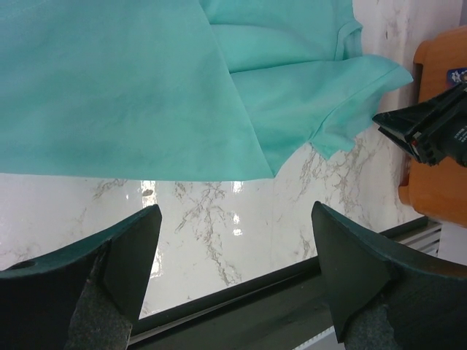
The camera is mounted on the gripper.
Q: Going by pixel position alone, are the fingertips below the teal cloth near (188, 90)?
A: yes
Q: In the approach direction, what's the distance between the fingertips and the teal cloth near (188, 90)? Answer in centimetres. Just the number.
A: 17.2
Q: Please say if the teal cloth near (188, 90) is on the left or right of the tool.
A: left
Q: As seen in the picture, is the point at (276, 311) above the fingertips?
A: no
